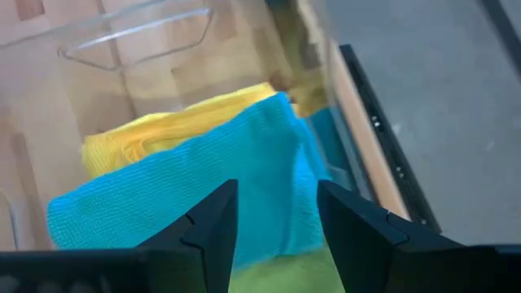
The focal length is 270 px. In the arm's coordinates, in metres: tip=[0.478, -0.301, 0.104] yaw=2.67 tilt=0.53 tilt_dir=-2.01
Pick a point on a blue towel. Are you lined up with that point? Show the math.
Blue towel: pixel (259, 150)
Spot straight below the gripper: (280, 191)
Offset right in the picture: about -0.011 m
Offset up in the picture: about 0.022 m
Picture right, in the arm's axes = (cos(yaw), sin(yaw)) = (cos(2.67), sin(2.67)) = (-0.891, 0.454)
Picture up, in the arm's axes = (-sin(yaw), cos(yaw)) = (-0.454, -0.891)
Move = offset right * picture right + offset up * picture up = -0.011 * (-0.891, 0.454) + 0.022 * (-0.454, -0.891) = (0.000, -0.025) m
Goal = tip + move = (0.478, -0.301) + (0.000, -0.025) = (0.478, -0.326) m
Length of the move = sqrt(0.000^2 + (-0.025)^2) = 0.025 m
Lined up (within 0.02 m)? 0.025 >= 0.02, so no
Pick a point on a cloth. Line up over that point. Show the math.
Cloth: pixel (115, 149)
Spot straight below the gripper: (280, 191)
Offset right in the picture: about -0.102 m
Offset up in the picture: about 0.026 m
Picture right, in the arm's axes = (cos(yaw), sin(yaw)) = (cos(2.67), sin(2.67)) = (-0.891, 0.454)
Picture up, in the arm's axes = (-sin(yaw), cos(yaw)) = (-0.454, -0.891)
Move = offset right * picture right + offset up * picture up = -0.102 * (-0.891, 0.454) + 0.026 * (-0.454, -0.891) = (0.079, -0.069) m
Goal = tip + move = (0.478, -0.301) + (0.079, -0.069) = (0.557, -0.370) m
Length of the move = sqrt(0.079^2 + (-0.069)^2) = 0.105 m
Lined up before the move (within 0.02 m)? 0.105 >= 0.02, so no
